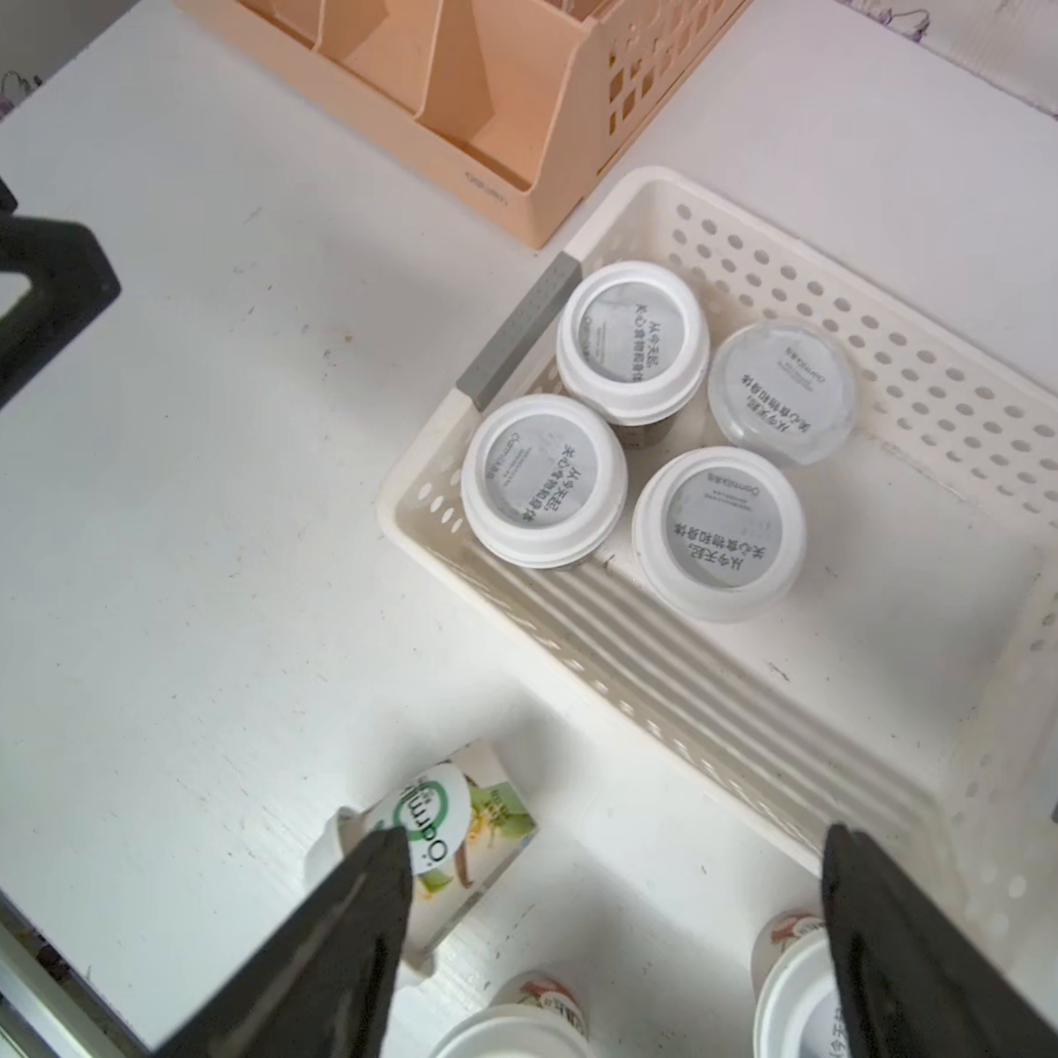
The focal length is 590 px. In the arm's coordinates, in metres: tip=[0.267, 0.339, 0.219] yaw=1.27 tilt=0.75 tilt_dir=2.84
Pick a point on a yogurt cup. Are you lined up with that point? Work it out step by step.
Yogurt cup: at (719, 516)
Where the gripper would land if lowered straight down: (606, 763)
Gap right in the image: about 0.047 m
Gap up in the image: about 0.097 m
Image right, in the arm's axes = (cos(yaw), sin(yaw)) = (cos(1.27), sin(1.27)) = (0.296, 0.955)
Image up, in the arm's axes = (-sin(yaw), cos(yaw)) = (-0.955, 0.296)
Move = gap right * image right + gap up * image up = 0.047 * (0.296, 0.955) + 0.097 * (-0.955, 0.296) = (-0.079, 0.074) m
Goal = tip + move = (0.267, 0.339) + (-0.079, 0.074) = (0.188, 0.413) m
Distance to move = sqrt((-0.079)^2 + 0.074^2) = 0.108 m
Lined up (within 0.02 m)? 0.108 >= 0.02, so no
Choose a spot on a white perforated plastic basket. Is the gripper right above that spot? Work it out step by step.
White perforated plastic basket: at (1008, 545)
Where the gripper would land if lowered straight down: (606, 763)
Gap right in the image: about 0.219 m
Gap up in the image: about 0.107 m
Image right, in the arm's axes = (cos(yaw), sin(yaw)) = (cos(1.27), sin(1.27)) = (0.296, 0.955)
Image up, in the arm's axes = (-sin(yaw), cos(yaw)) = (-0.955, 0.296)
Move = gap right * image right + gap up * image up = 0.219 * (0.296, 0.955) + 0.107 * (-0.955, 0.296) = (-0.037, 0.241) m
Goal = tip + move = (0.267, 0.339) + (-0.037, 0.241) = (0.230, 0.580) m
Distance to move = sqrt((-0.037)^2 + 0.241^2) = 0.244 m
Lined up (within 0.02 m)? 0.244 >= 0.02, so no
